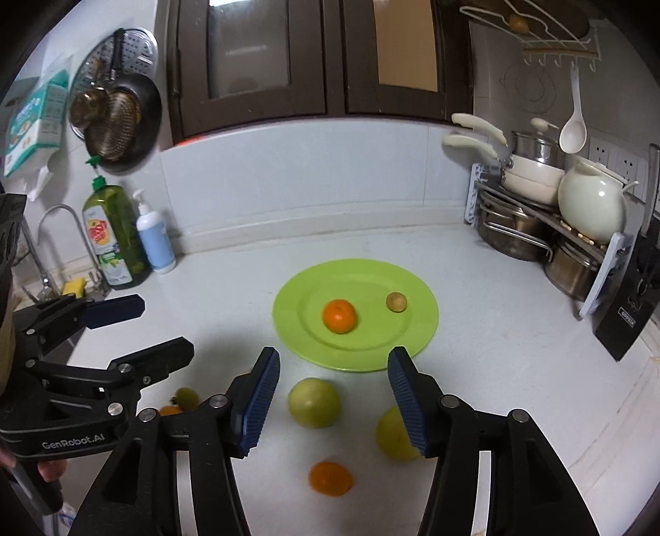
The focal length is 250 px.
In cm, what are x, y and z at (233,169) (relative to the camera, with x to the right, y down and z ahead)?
(-20.7, -23.6, 45.6)

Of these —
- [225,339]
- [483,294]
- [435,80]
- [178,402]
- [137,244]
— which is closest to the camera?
[178,402]

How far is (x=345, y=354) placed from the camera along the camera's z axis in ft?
0.907

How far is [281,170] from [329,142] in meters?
0.115

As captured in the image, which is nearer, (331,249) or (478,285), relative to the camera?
(478,285)

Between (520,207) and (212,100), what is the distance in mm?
693

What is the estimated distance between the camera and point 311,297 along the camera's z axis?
0.370 meters

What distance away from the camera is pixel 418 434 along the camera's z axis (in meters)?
0.069

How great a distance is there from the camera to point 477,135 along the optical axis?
482mm

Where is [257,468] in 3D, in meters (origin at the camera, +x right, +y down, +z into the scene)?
(-0.069, 0.169, 0.179)

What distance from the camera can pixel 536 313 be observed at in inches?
12.57

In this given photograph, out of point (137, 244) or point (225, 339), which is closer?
point (225, 339)

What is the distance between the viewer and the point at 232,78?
0.396m

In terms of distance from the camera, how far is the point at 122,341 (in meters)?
0.300

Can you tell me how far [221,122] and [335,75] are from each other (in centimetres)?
27.3

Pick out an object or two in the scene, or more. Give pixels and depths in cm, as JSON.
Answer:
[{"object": "table", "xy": [516, 371], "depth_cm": 24.2}, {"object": "mandarin", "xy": [339, 316], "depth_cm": 29.8}, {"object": "small brown fruit", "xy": [396, 302], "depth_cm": 32.3}]

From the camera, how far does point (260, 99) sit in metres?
0.431

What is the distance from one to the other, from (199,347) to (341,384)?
195mm
